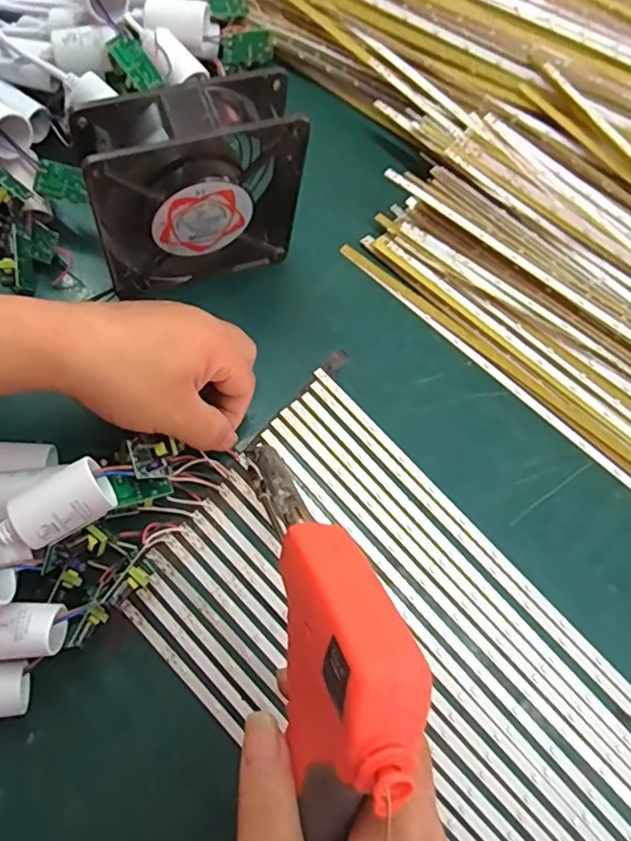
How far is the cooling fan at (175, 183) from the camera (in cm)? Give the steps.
Opposite edges: (84, 183), (310, 126)
Physical size ≈ 13.5 cm
Apparent size = √((310 − 84)² + (183 − 126)²) = 233 px
Focal length ≈ 590 px
Depth = focal length × physical size / apparent size = 590 × 13.5 / 233 = 34.2 cm
